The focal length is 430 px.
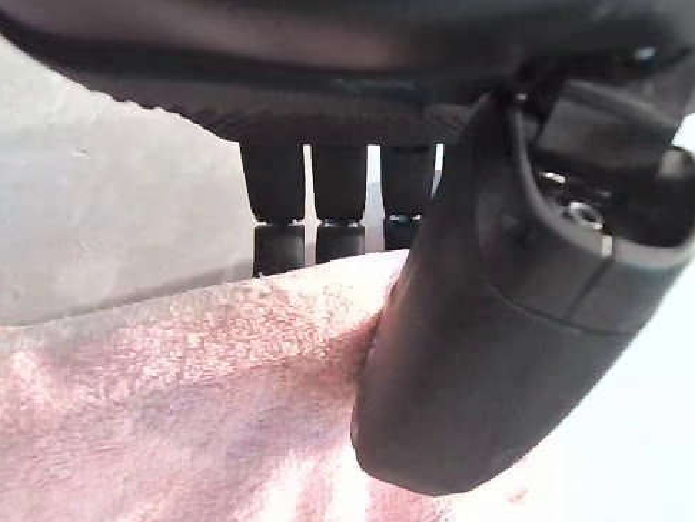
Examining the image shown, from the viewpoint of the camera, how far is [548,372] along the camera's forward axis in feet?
0.200

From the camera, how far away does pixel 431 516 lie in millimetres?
136

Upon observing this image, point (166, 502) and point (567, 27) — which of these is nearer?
point (567, 27)

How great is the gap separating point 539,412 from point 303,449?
8.3 cm

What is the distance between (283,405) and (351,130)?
0.272 ft

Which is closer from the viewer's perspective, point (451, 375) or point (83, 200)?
point (451, 375)

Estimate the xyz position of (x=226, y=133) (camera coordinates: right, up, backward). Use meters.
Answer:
(-0.024, 0.026, -0.090)

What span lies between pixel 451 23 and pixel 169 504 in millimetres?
150

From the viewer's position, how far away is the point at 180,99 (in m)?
0.066

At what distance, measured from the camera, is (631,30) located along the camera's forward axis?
1.74 inches

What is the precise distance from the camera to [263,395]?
0.127m

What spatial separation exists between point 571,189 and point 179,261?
0.619 ft

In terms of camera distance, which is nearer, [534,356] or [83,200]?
[534,356]

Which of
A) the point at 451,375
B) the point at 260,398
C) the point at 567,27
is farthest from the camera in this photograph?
the point at 260,398

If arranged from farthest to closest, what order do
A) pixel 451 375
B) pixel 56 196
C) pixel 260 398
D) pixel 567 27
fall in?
1. pixel 56 196
2. pixel 260 398
3. pixel 451 375
4. pixel 567 27

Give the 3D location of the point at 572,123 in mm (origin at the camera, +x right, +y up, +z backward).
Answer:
(27, 16, -49)

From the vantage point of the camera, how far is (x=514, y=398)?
0.066 meters

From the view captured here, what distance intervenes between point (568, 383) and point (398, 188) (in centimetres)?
7.6

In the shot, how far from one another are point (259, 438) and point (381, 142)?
0.305 feet

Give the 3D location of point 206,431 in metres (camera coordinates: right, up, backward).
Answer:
(-0.041, -0.050, -0.132)

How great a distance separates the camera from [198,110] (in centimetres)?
7.1

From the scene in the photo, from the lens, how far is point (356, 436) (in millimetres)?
104

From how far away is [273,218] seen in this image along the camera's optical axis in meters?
0.129
